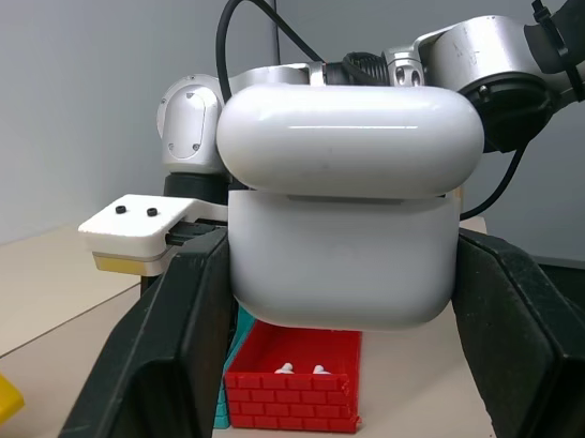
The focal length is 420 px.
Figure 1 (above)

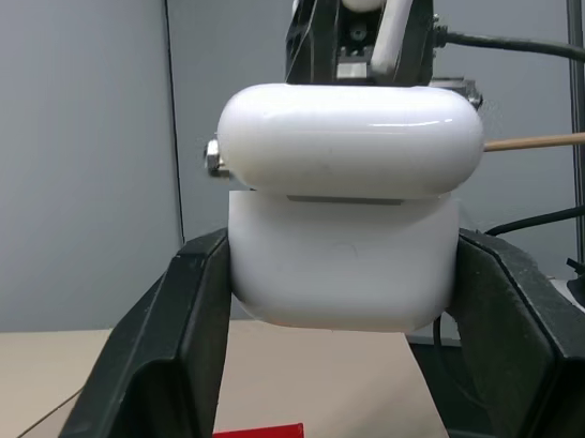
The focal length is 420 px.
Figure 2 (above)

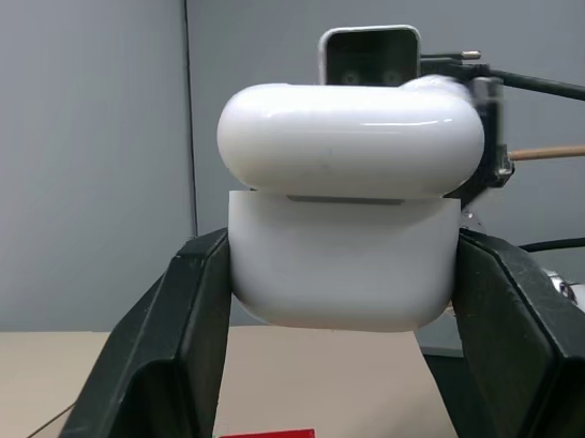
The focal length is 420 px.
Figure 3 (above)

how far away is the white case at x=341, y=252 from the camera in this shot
8.7 cm
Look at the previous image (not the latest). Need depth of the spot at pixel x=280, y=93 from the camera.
7.6 cm
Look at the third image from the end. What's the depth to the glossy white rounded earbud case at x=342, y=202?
8.6 cm
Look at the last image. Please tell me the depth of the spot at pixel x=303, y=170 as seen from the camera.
7.7 cm
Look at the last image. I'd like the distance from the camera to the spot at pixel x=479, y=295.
8.0 cm
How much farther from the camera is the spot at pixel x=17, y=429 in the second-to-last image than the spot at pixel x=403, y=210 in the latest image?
33.2 cm
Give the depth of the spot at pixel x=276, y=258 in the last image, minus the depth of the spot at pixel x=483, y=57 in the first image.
-16.2 cm
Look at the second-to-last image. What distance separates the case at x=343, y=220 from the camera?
8.7 cm
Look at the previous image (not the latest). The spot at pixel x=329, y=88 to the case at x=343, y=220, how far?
2.6 cm
